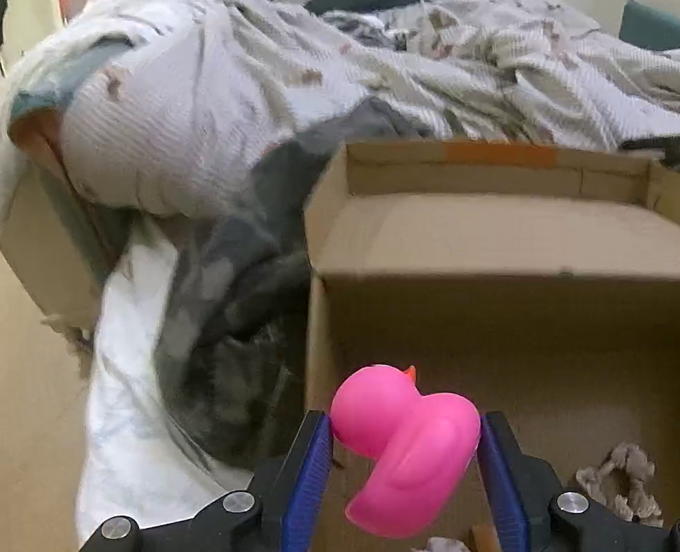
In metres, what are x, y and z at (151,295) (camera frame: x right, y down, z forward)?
(-0.196, 0.017, 0.407)

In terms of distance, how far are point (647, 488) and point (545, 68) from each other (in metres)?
0.46

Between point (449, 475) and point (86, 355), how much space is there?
1131 mm

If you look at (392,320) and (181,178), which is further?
(181,178)

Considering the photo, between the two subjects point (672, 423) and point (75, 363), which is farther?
point (75, 363)

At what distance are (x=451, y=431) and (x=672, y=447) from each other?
262mm

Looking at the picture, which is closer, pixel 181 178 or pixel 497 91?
pixel 181 178

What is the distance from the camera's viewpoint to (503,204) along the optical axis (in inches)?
12.40

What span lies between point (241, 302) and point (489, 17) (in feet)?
2.98

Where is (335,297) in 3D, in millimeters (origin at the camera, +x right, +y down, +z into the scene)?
(-2, 11, 222)

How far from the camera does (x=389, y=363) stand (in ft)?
0.95

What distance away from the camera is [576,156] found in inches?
12.98

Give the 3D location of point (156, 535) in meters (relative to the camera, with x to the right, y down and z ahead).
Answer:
(-0.039, 0.050, 0.068)

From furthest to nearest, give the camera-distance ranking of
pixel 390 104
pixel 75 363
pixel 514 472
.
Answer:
pixel 75 363 > pixel 390 104 > pixel 514 472

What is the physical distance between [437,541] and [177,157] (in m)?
0.39

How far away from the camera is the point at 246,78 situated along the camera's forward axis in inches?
19.04

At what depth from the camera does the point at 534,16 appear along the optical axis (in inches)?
32.06

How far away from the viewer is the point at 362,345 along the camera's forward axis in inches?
10.85

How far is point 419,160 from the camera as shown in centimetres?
35.0

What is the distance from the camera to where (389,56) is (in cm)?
61.2

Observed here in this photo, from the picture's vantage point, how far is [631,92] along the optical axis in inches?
25.32

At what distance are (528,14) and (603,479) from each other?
3.374ft

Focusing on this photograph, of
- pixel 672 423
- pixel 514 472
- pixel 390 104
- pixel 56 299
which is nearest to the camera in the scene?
pixel 514 472
